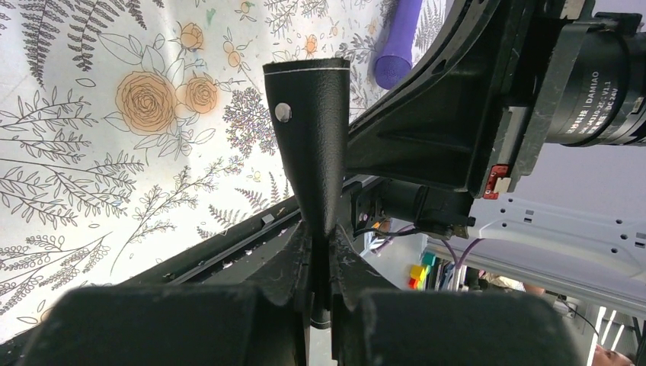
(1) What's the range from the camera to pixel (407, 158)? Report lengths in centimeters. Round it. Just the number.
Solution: 18
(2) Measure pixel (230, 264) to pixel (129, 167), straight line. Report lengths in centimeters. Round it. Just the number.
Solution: 13
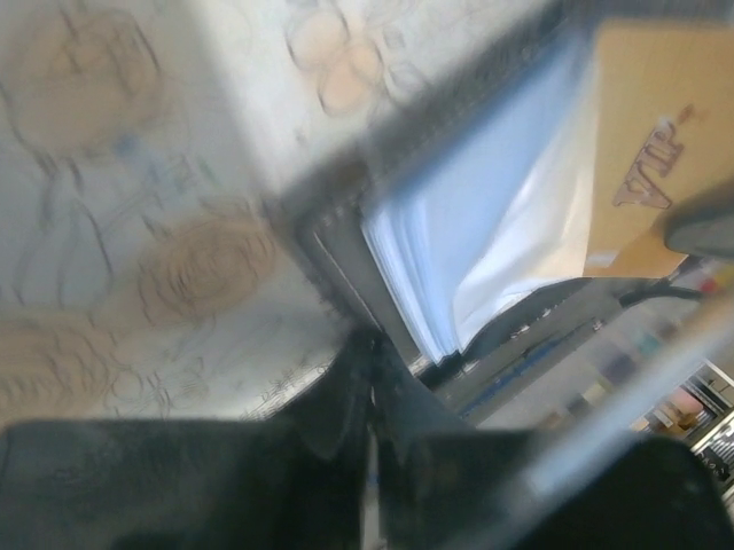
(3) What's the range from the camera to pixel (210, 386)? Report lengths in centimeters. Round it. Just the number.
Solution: 12
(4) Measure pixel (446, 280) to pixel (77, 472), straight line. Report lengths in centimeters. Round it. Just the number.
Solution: 11
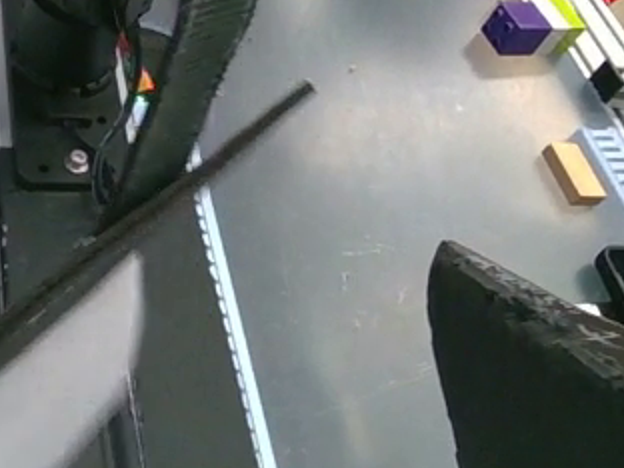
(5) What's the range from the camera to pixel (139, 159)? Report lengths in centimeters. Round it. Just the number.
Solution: 14
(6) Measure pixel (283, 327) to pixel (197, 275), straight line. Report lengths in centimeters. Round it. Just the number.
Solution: 6
